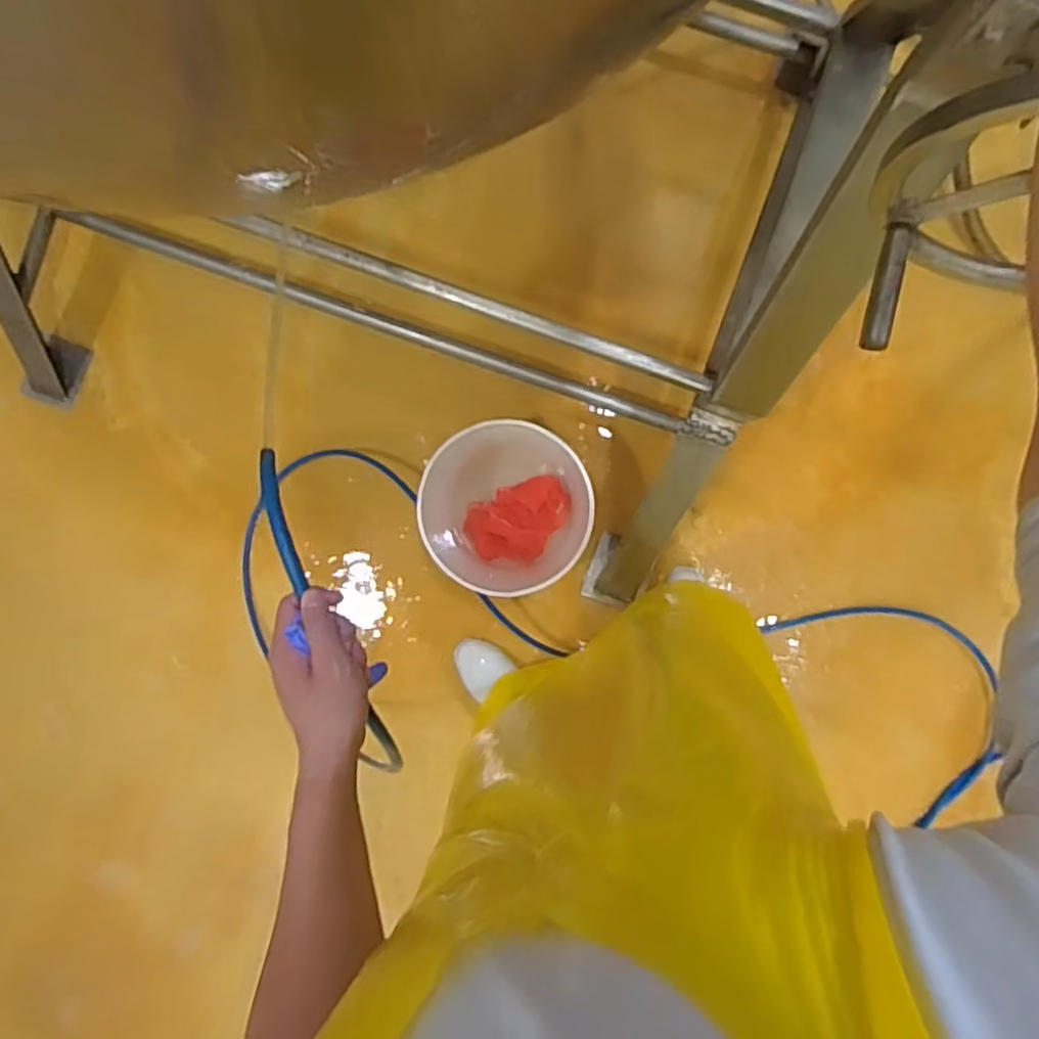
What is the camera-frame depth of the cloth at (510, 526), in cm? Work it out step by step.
Opposite edges: (464, 520), (568, 520)
Real size across the line of sight ≈ 20.8 cm
Size in the image = 568 - 464 = 104 px
Focal length ≈ 720 px
Depth = focal length · real size / size in the image = 720 · 20.8 / 104 = 144.0 cm
